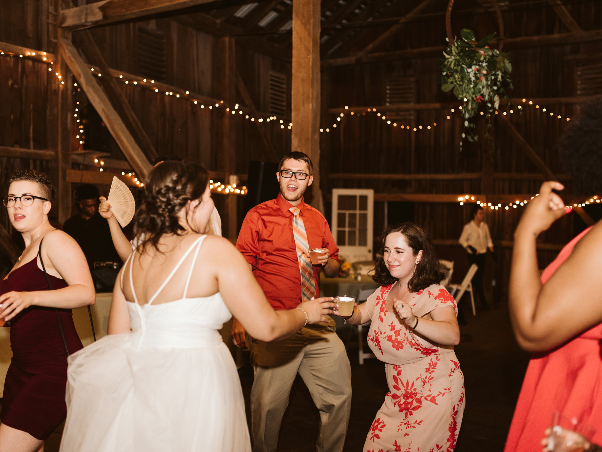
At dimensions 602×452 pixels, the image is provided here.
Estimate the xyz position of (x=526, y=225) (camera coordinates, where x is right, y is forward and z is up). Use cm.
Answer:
(53, 127, 0)

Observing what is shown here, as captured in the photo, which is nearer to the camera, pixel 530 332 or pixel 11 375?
pixel 530 332

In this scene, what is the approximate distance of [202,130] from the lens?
942 centimetres

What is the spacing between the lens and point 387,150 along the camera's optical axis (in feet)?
37.6

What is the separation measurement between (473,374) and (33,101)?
624 cm

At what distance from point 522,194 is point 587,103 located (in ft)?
31.2

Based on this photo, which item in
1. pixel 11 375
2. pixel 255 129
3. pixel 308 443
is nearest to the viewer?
pixel 11 375

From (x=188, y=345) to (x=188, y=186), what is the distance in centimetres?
48

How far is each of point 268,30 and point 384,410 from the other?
9.29 meters

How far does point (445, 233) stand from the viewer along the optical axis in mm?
10897

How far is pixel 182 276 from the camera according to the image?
1.56 metres

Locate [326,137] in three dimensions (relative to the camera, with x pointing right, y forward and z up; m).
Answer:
(0.54, 11.60, 1.92)

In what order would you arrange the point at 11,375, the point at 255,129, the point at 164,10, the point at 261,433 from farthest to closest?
the point at 255,129 > the point at 164,10 > the point at 261,433 > the point at 11,375

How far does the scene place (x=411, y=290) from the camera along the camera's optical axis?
2378 millimetres

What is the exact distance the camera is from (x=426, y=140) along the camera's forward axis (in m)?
11.2

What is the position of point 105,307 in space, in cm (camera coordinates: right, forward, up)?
(-154, 420, -64)

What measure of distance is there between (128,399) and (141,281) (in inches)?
14.0

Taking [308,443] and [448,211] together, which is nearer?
[308,443]

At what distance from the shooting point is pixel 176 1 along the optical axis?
5513 mm

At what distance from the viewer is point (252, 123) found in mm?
10154

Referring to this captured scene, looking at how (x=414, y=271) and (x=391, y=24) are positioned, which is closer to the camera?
(x=414, y=271)

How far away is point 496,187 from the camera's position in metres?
10.4

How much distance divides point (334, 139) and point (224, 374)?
34.5ft
